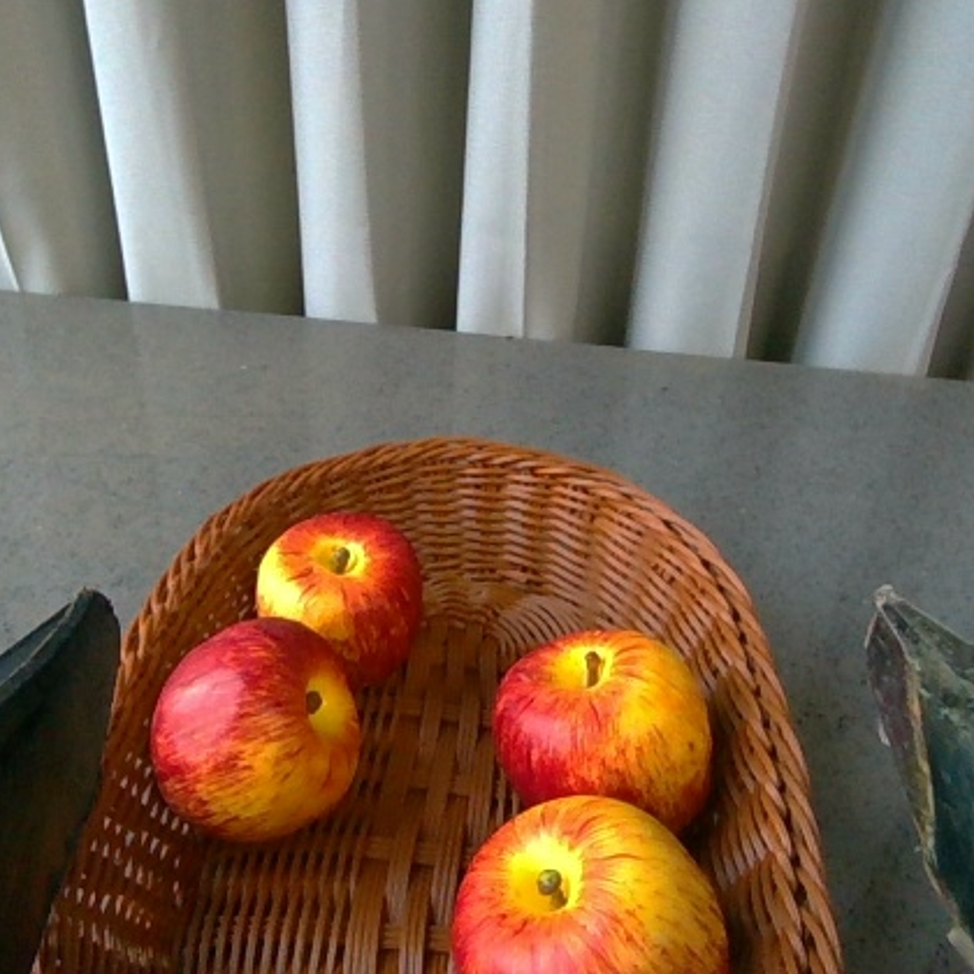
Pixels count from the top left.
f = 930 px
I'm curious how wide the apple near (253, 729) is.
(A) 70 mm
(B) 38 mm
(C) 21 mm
(A) 70 mm

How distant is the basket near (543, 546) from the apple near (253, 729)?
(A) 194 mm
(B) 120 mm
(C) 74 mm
(A) 194 mm

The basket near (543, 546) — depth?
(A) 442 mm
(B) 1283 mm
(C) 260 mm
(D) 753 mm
(A) 442 mm

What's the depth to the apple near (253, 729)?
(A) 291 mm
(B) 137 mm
(A) 291 mm

